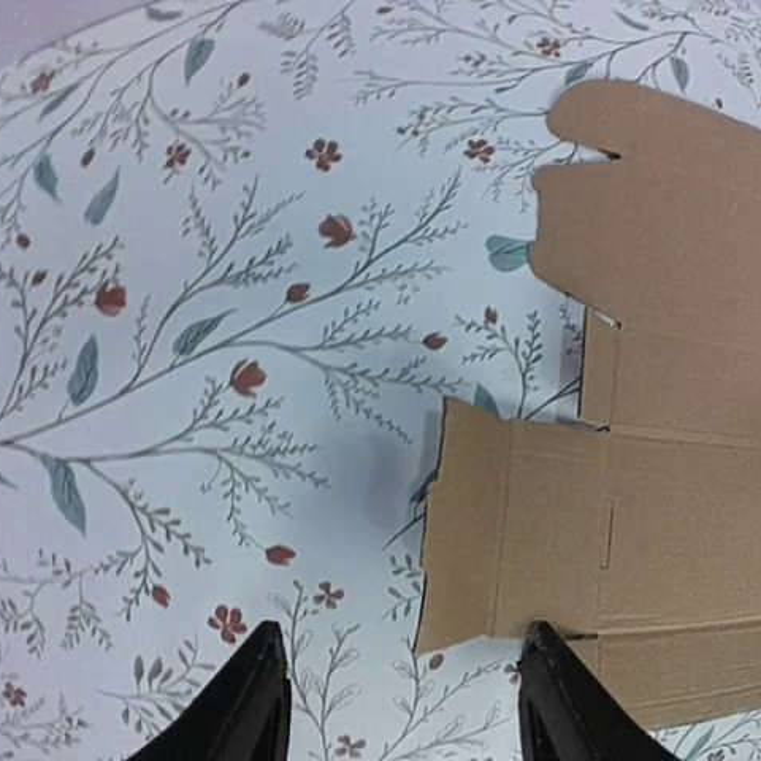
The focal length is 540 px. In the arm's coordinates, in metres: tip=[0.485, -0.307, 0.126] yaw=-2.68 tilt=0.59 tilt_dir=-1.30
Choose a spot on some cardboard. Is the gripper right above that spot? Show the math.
Cardboard: pixel (709, 538)
Spot straight below the gripper: (366, 542)
Gap right in the image ~ 0.168 m
Gap up in the image ~ -0.009 m
Image right, in the arm's axes = (cos(yaw), sin(yaw)) = (cos(-2.68), sin(-2.68)) = (-0.895, -0.445)
Image up, in the arm's axes = (-sin(yaw), cos(yaw)) = (0.445, -0.895)
Move = gap right * image right + gap up * image up = 0.168 * (-0.895, -0.445) + (-0.009) * (0.445, -0.895) = (-0.154, -0.067) m
Goal = tip + move = (0.485, -0.307) + (-0.154, -0.067) = (0.331, -0.374) m
Length of the move = sqrt((-0.154)**2 + (-0.067)**2) = 0.168 m
Lined up (within 0.02 m)? 0.168 >= 0.02, so no
